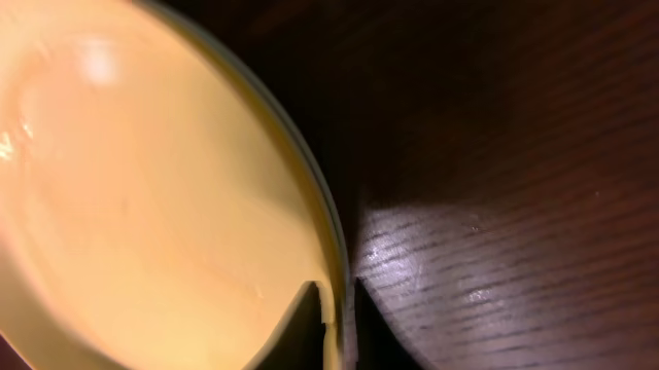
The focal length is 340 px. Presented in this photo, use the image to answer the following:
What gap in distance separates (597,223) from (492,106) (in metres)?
0.047

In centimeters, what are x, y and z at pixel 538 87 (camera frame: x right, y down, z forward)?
(5.8, -2.6, 9.1)

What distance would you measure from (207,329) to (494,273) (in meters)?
0.116

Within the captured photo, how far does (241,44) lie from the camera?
10.8 cm

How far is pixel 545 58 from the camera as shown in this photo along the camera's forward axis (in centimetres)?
8.8

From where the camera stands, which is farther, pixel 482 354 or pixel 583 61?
pixel 482 354

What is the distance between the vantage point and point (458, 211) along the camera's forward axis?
107 millimetres

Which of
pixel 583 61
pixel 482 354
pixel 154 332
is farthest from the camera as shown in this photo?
pixel 154 332

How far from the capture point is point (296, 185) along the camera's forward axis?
0.361ft

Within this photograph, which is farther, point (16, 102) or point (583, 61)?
point (16, 102)

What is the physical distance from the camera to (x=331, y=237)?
0.112 meters

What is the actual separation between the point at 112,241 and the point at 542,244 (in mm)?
165

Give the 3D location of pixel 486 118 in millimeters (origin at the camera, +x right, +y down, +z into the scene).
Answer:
(46, -19, 96)

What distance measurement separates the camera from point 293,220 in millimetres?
114

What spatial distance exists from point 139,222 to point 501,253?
0.137 m

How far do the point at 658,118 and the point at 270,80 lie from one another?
0.108 metres

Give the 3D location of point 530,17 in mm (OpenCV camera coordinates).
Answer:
(53, -43, 86)

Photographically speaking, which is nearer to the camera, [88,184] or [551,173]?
[551,173]

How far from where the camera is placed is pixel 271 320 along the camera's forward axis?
5.06 inches

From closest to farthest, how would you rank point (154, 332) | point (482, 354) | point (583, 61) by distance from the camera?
point (583, 61), point (482, 354), point (154, 332)

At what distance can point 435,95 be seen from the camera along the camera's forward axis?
98 mm

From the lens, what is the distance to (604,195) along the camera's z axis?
95mm

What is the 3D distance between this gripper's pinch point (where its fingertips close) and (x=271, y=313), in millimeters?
42

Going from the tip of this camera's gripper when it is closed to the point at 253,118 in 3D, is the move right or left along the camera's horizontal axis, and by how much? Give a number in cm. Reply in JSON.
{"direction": "left", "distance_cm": 2.3}

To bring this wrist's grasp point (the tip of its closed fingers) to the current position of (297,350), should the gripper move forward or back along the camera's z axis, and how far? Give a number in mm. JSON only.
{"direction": "back", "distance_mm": 35}

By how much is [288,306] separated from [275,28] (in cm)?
9.6

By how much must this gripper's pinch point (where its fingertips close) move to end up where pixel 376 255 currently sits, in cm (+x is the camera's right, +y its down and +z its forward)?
(1.8, -0.9, 2.6)
